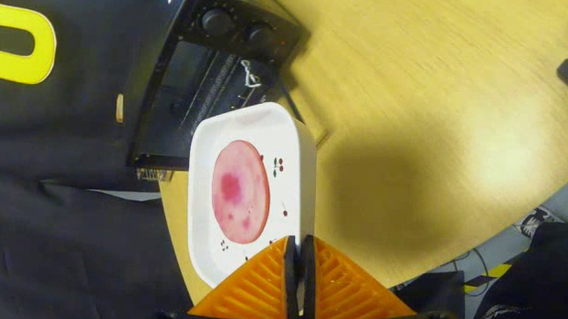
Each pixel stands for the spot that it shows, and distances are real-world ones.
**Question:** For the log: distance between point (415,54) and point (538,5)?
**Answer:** 14.1 centimeters

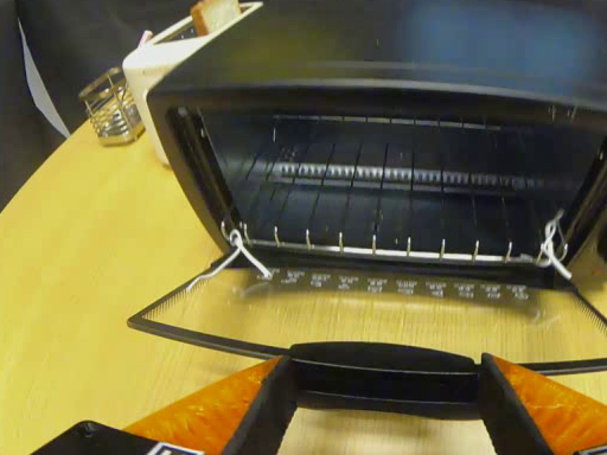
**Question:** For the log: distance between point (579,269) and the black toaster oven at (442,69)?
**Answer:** 15.4 centimeters

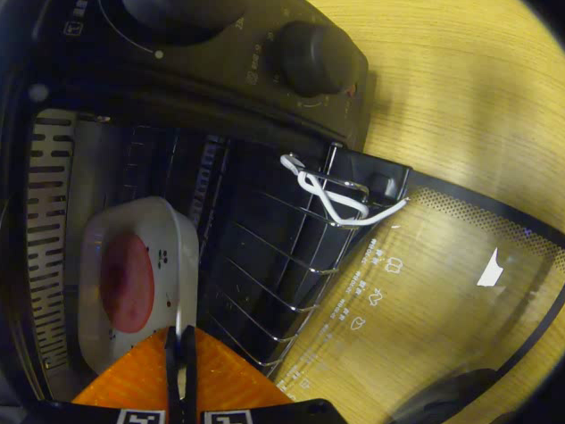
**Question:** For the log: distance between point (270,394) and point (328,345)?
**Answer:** 10.1 centimeters

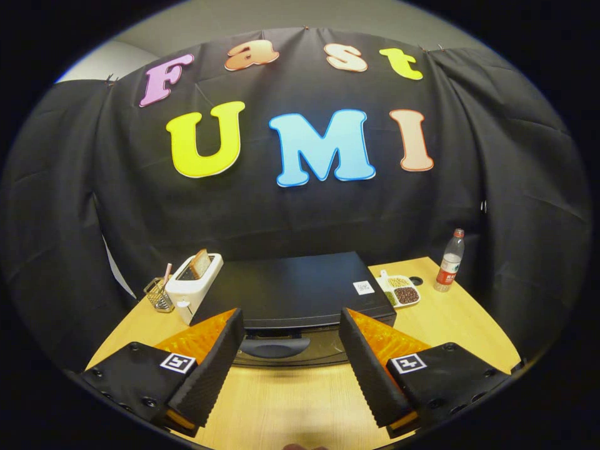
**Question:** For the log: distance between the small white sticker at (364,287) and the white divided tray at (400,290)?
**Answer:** 25.1 centimeters

